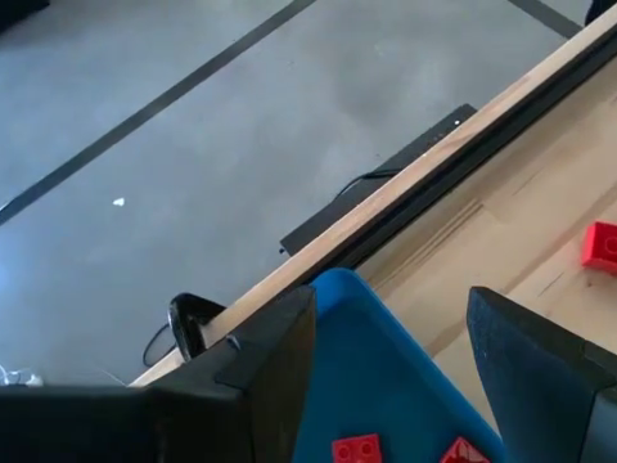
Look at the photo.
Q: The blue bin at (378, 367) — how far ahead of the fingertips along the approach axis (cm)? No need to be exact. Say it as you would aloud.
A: Seventeen centimetres
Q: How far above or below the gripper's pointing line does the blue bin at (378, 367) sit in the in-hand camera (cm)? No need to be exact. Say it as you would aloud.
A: Down by fifteen centimetres
